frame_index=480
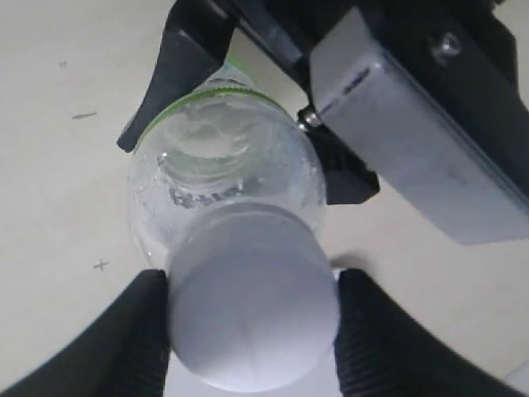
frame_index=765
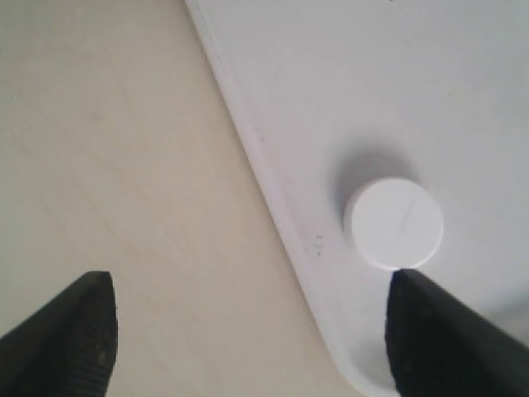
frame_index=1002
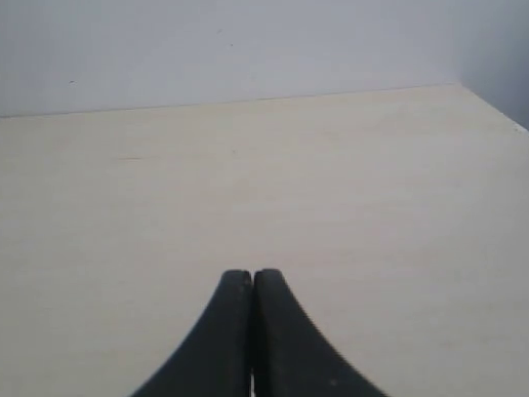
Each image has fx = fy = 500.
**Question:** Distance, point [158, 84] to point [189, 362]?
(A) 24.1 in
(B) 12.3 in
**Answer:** (A)

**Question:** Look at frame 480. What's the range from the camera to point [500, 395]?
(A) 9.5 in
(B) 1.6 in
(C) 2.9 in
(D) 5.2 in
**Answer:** (C)

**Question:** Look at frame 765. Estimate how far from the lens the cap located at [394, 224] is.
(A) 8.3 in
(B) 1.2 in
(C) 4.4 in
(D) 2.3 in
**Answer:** (A)

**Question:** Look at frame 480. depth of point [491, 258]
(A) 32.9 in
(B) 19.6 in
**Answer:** (B)

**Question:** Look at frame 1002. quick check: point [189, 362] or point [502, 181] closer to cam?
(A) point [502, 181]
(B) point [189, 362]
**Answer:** (B)

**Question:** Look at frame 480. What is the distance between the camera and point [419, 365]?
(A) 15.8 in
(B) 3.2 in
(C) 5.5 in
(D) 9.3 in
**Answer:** (B)

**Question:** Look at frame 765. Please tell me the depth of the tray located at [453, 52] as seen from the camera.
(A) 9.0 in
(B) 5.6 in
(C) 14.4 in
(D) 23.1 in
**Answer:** (A)

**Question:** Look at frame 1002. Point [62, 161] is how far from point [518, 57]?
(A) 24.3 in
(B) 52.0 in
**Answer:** (A)

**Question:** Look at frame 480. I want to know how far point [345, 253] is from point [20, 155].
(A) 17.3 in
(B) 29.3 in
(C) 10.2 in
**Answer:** (C)

